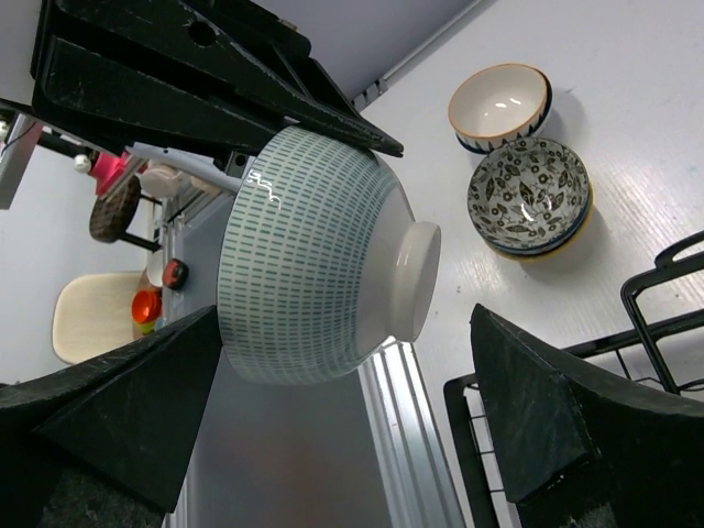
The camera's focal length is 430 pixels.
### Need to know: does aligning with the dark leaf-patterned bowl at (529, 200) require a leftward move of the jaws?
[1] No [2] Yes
[1]

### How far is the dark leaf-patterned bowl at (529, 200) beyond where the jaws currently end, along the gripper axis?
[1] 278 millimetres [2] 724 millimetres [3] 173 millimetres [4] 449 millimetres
[1]

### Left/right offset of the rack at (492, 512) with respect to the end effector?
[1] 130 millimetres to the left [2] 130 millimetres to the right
[2]

